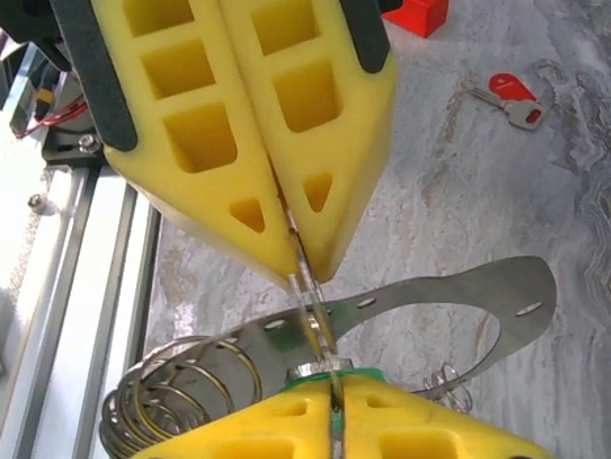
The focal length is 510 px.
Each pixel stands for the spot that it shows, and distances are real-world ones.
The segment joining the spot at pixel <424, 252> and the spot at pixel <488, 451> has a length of 236 mm.
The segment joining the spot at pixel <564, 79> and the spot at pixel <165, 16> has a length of 347 mm.
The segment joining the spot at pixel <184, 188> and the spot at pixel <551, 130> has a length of 316 mm.
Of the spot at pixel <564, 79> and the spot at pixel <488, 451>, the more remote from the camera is the spot at pixel <564, 79>.
